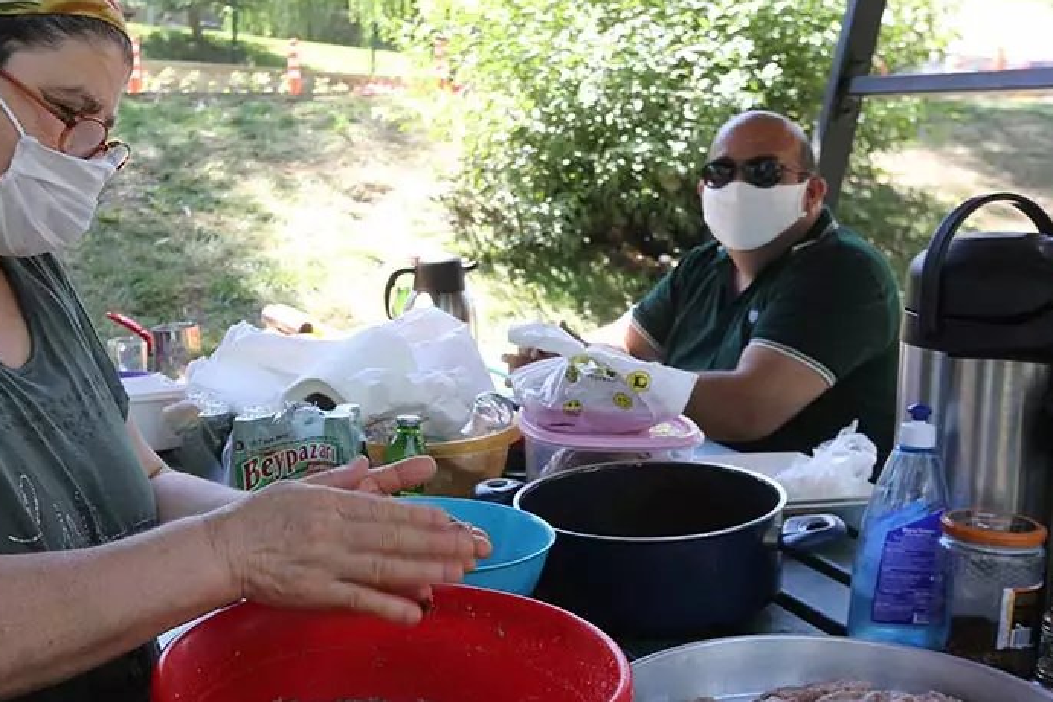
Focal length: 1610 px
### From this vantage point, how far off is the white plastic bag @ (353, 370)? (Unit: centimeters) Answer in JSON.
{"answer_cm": 219.1}

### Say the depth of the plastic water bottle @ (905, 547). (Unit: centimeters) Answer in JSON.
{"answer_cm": 144.1}

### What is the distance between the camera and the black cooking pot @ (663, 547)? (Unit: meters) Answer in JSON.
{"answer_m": 1.416}

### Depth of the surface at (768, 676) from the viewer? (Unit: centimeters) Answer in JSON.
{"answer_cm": 138.4}

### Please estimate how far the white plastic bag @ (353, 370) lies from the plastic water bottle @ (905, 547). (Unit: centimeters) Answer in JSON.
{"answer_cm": 92.6}

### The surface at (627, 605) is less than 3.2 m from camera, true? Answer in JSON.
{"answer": true}

